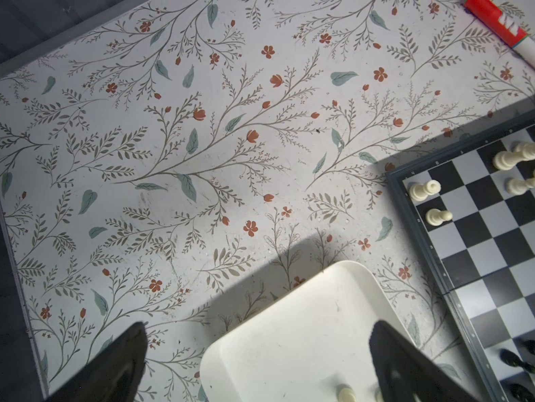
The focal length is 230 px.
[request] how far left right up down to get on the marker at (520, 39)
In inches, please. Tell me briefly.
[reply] Correction is 11.9 in right and 5.0 in up.
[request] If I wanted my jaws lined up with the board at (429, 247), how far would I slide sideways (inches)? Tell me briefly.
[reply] Estimate: 6.9 in right.
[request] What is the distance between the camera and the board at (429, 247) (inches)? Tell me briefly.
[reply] Maybe 9.1 in.
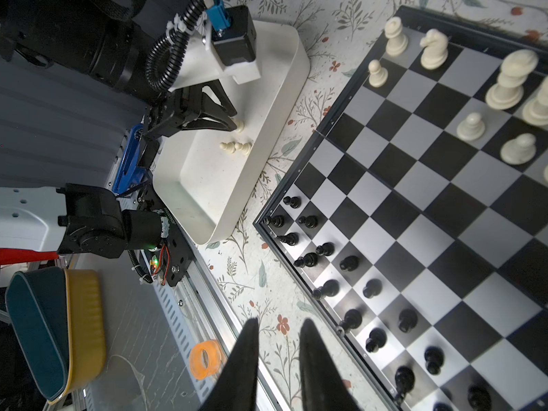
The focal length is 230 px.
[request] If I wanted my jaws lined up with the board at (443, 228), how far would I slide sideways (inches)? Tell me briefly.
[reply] Estimate: 4.9 in right.
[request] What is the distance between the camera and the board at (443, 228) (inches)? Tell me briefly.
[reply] Maybe 6.8 in.
